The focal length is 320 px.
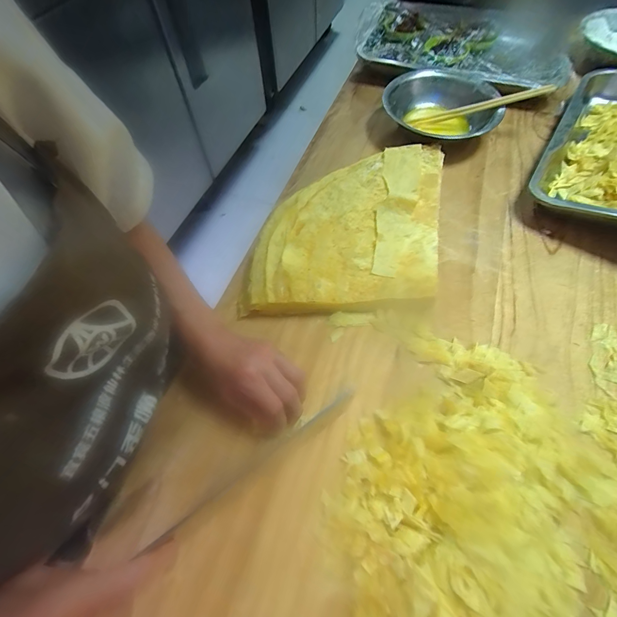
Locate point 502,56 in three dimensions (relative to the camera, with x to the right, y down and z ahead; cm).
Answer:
(39.4, -51.2, 65.8)

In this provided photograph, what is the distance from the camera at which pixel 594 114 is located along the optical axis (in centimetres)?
58.0

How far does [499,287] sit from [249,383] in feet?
1.121

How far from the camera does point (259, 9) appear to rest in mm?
1416

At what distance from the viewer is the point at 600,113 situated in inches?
22.74

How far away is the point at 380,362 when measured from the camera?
1.227 feet

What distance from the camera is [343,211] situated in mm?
446

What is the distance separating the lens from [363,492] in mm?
304

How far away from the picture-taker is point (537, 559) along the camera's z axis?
259 millimetres

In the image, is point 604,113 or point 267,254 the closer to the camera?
point 267,254

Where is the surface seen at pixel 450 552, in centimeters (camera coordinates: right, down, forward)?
(11.3, 19.4, 25.7)

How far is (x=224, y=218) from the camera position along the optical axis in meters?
1.627

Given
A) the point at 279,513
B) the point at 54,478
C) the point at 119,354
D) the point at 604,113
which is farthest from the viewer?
the point at 604,113

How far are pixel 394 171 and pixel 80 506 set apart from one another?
0.502 m

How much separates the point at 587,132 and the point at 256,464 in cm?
74.2

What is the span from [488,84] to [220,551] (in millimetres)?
780

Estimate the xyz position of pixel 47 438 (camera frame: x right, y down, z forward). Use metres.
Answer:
(-0.138, 0.069, 0.171)

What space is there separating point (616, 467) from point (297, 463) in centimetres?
31.2

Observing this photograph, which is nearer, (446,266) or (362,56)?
(446,266)

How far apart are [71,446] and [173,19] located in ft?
4.580

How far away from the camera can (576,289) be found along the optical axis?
0.420m

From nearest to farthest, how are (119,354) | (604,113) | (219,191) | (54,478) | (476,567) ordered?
(54,478) → (119,354) → (476,567) → (604,113) → (219,191)

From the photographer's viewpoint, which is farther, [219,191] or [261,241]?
[219,191]
